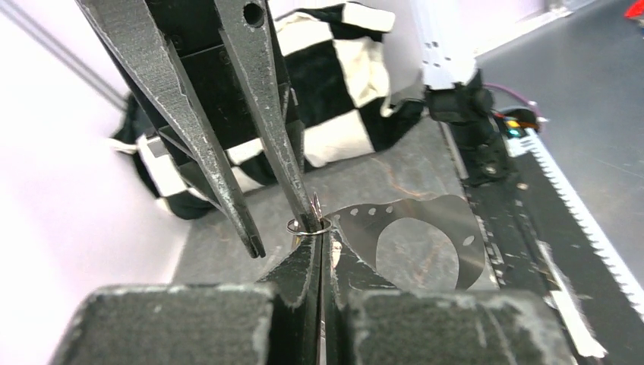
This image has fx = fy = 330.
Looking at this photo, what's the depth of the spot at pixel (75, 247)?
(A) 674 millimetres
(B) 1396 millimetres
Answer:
A
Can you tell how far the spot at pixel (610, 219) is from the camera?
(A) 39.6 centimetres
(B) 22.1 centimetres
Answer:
A
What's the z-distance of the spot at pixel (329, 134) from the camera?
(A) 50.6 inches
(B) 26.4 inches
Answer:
B
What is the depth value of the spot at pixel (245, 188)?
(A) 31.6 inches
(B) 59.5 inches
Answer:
A
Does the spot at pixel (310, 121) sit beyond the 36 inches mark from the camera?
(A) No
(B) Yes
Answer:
A
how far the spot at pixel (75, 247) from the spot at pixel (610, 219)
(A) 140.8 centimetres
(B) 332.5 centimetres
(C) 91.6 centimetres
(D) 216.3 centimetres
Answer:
C
